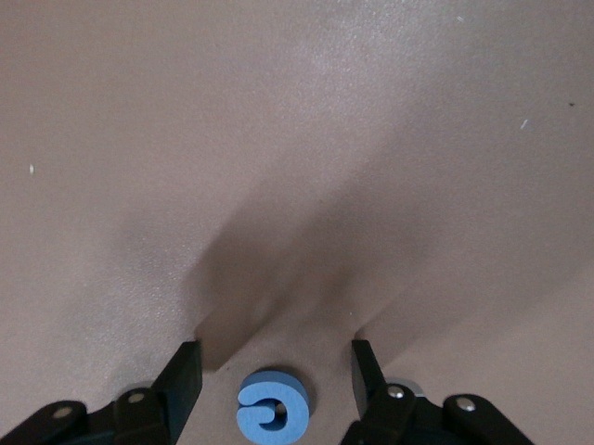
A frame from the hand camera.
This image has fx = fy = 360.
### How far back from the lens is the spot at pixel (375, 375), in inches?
4.9 in from the camera.

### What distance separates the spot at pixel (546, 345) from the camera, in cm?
14.7 cm, roughly.

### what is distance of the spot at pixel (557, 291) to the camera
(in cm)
Its depth is about 14.3 cm.

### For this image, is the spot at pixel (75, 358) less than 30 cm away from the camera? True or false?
True.

